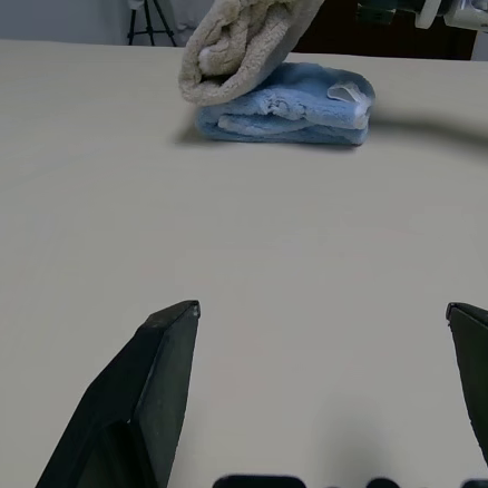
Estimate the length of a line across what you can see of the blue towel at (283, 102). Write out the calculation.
Real size ≈ 13.6 cm
Edges: (231, 101), (371, 105)
Size in pixels = √((371 - 231)² + (105 - 101)²) = 140 px
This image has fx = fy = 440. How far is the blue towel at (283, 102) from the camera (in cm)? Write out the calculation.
Distance = focal length · real size / size in pixels = 440 · 13.6 / 140 = 42.7 cm
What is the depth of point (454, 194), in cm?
35.8
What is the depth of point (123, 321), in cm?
25.9
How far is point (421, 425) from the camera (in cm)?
20.1
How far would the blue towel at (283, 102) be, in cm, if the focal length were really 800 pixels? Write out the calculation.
Distance = focal length · real size / size in pixels = 800 · 13.6 / 140 = 77.7 cm
